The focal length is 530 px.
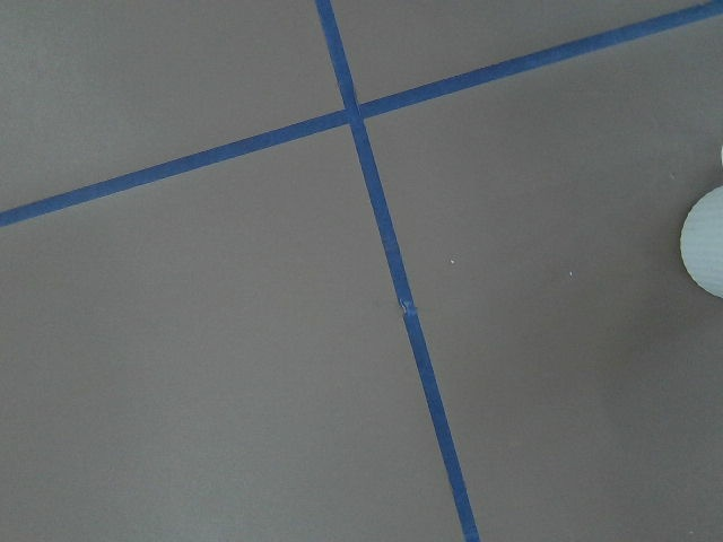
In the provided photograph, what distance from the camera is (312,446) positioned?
373 mm

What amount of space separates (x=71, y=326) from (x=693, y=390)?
1.430ft

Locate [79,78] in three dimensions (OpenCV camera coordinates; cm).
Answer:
(-19.5, -13.5, 36.2)

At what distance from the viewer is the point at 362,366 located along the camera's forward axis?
0.367 metres

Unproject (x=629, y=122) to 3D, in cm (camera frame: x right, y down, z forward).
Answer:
(17.6, -10.0, 34.6)

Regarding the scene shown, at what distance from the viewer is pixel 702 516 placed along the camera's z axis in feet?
1.189

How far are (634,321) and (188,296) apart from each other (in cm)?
30.7

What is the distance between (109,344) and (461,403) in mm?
254

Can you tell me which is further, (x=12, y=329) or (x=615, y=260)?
(x=12, y=329)

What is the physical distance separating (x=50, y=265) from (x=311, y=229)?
0.620ft

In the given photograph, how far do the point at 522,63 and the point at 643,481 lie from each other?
0.975ft

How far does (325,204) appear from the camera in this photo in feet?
1.181

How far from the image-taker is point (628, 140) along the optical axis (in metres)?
0.346

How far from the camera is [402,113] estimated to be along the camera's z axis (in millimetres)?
353

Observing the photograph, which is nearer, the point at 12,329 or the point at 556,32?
the point at 556,32

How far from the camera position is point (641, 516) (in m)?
0.365

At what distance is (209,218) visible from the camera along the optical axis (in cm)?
36.5

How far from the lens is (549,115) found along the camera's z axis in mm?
348

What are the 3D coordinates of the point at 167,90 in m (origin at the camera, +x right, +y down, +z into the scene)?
(-0.133, -0.126, 0.360)

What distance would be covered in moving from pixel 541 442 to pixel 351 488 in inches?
5.40
